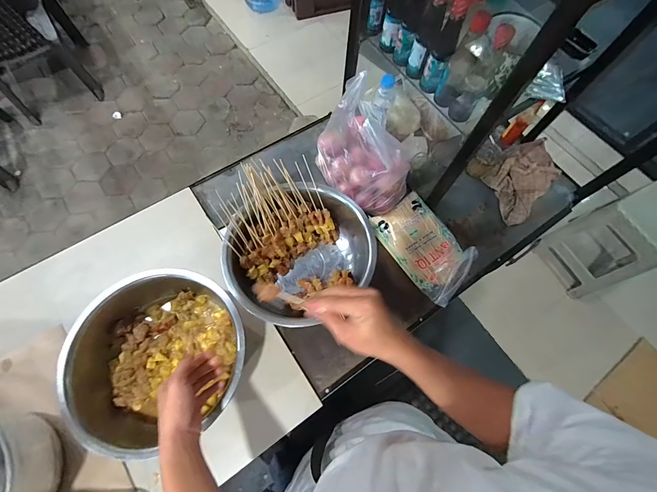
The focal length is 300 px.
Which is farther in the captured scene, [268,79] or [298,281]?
[268,79]

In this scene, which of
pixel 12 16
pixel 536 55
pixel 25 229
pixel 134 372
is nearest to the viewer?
pixel 536 55

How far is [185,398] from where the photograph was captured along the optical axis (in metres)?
0.416

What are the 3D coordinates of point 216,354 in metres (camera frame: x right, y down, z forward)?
(-0.222, 0.215, 0.604)

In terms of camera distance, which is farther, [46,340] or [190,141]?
[190,141]

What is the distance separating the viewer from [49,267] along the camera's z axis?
0.649 metres

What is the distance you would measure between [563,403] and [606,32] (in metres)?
0.702

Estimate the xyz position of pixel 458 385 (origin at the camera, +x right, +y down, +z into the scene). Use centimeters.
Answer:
(16.7, 18.0, 39.2)

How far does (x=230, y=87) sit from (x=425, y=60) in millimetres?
1904

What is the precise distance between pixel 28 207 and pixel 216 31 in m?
1.746

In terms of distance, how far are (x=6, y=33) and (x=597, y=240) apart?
3.366 metres

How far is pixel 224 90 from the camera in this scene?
2.077m

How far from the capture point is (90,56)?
2.111 metres

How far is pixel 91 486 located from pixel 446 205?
3.105 feet

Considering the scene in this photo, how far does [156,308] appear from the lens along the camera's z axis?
62.1 centimetres

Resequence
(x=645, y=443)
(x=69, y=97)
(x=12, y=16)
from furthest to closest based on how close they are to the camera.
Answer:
(x=69, y=97) > (x=12, y=16) > (x=645, y=443)

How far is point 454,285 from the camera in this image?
26.90 inches

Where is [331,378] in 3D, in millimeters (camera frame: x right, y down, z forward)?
(6, 273, 628)

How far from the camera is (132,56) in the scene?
2139 mm

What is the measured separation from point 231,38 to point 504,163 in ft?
7.595

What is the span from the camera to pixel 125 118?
1.978 metres

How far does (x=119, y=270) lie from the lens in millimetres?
700

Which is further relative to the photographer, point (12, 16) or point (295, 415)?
point (12, 16)
